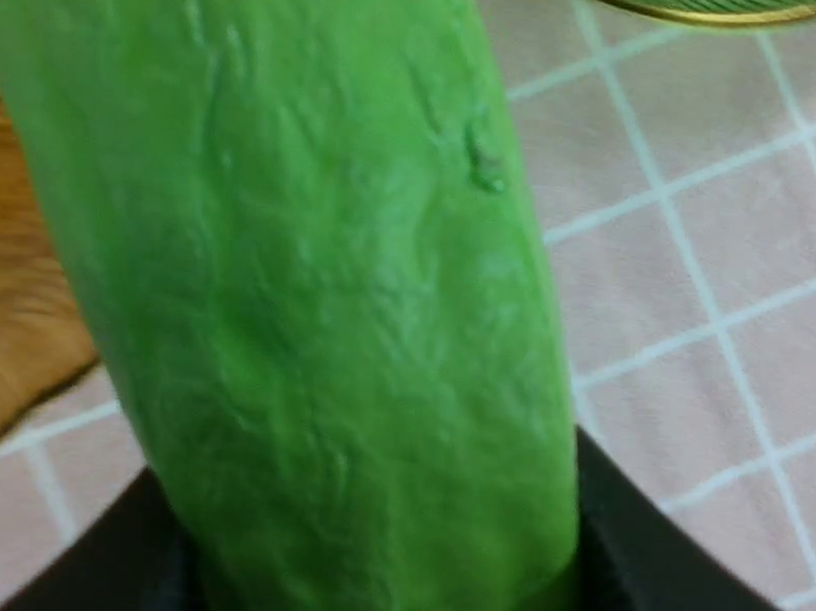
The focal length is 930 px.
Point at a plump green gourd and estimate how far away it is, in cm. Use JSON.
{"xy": [231, 23], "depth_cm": 7.0}
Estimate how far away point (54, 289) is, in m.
0.23
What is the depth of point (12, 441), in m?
0.23
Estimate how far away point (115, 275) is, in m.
0.07
